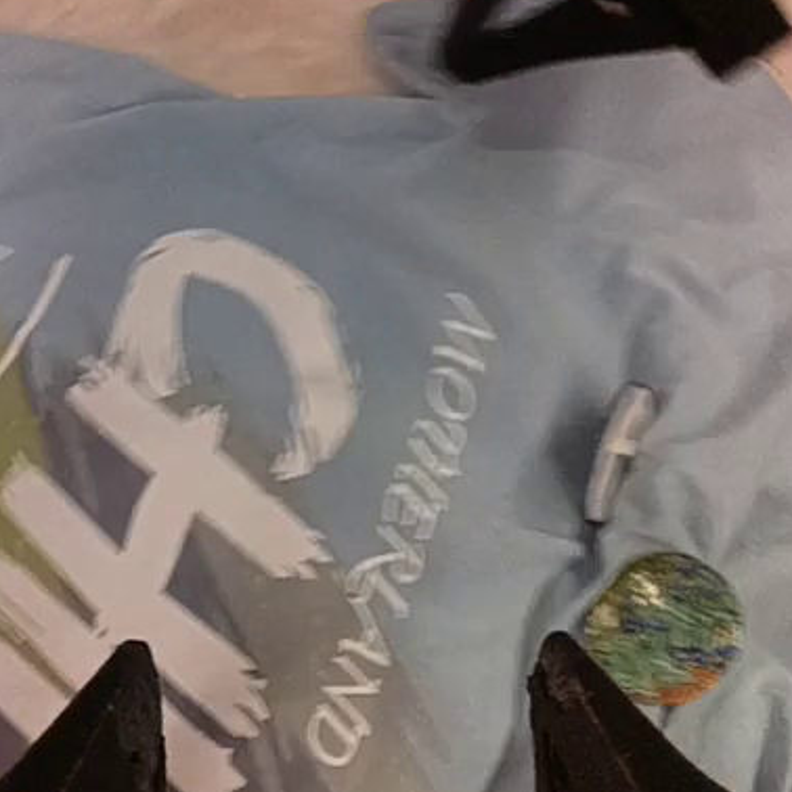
After a 8 cm push forward along its pointing axis, is the end effector still shy of the brooch @ x=663, y=629? (yes/no)
=> no
Would you say the small pale cylinder @ x=619, y=451 is less than 30 cm from the gripper's fingertips? (yes/no)
=> yes
Looking at this frame, should the TCP go left to align with the brooch @ x=663, y=629? (yes/no)
=> no
